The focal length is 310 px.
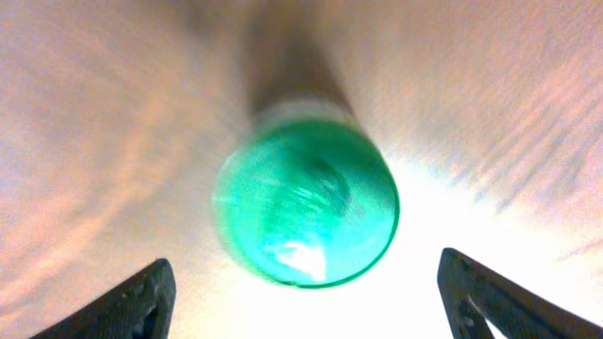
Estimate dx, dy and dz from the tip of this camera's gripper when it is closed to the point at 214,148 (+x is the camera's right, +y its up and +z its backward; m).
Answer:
(-0.055, 0.048, -0.105)

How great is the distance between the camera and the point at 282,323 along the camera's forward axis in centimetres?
24.5

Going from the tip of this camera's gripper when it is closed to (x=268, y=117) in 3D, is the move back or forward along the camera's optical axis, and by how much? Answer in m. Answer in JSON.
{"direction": "forward", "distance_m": 0.097}

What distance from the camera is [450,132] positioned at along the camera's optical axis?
18.9 centimetres

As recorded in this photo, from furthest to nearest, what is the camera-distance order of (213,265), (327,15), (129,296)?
(213,265), (327,15), (129,296)

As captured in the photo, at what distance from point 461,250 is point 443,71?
0.410 feet

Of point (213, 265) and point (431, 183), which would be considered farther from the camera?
point (213, 265)

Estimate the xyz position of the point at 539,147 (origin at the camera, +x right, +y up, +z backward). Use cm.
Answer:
(15.1, 1.3, -19.0)

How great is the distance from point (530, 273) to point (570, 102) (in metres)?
0.123

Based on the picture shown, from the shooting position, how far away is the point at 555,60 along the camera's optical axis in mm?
173

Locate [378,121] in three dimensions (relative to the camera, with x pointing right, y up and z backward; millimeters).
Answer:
(49, 29, -190)

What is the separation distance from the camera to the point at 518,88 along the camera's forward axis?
179 millimetres

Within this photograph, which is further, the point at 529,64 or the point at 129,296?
the point at 529,64

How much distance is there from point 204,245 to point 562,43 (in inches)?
10.12

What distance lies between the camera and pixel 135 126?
19.8 cm

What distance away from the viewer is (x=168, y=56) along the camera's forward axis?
0.182 metres

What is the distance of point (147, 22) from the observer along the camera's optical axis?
0.176 m

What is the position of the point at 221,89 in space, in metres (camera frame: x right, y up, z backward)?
(-0.047, 0.048, -0.188)

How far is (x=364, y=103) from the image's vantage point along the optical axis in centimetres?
18.6

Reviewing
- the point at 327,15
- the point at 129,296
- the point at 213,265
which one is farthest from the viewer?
the point at 213,265

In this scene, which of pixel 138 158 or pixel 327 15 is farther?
pixel 138 158

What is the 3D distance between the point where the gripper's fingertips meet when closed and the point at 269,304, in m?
0.164

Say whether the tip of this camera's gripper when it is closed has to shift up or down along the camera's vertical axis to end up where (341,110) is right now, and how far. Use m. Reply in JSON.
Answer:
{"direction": "up", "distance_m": 0.070}

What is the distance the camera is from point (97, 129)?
199 mm

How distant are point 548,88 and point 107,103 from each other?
26.9cm

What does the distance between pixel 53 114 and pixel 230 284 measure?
6.66 inches

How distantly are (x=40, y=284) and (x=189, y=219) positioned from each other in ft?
0.474
